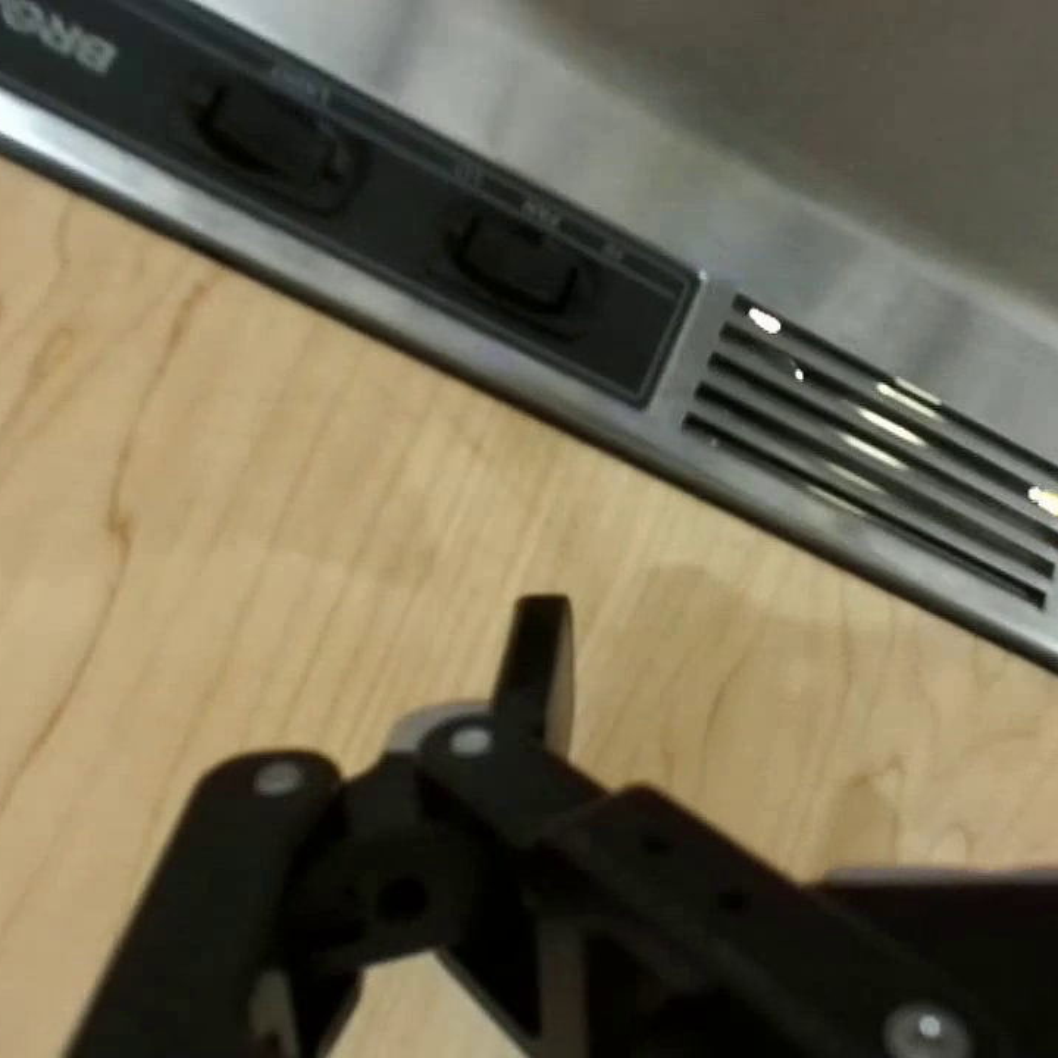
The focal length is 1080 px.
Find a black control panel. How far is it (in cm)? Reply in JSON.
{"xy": [410, 193], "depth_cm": 19.6}
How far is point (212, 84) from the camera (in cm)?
18.9
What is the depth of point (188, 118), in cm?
18.7
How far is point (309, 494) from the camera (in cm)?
18.6
